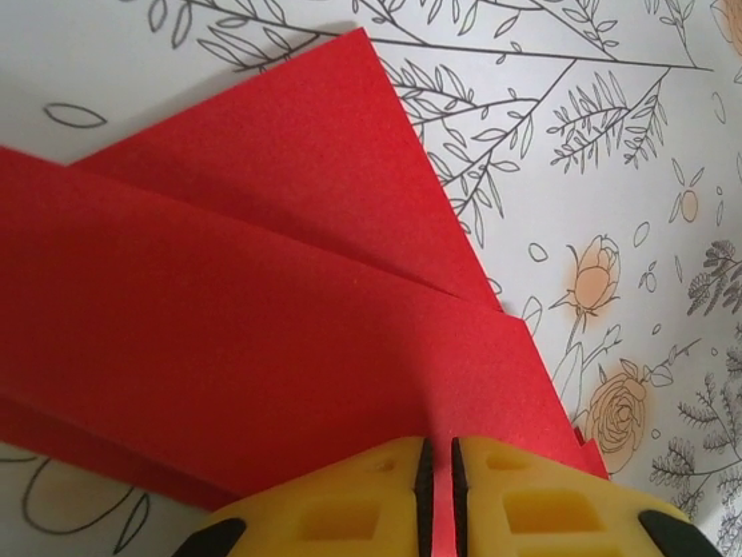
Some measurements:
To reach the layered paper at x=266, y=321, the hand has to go left.
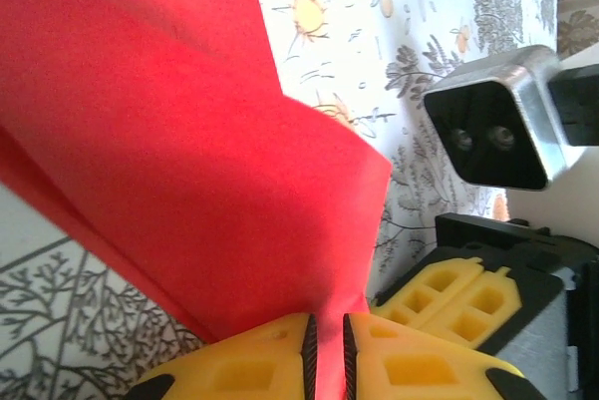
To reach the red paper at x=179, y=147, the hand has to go left.
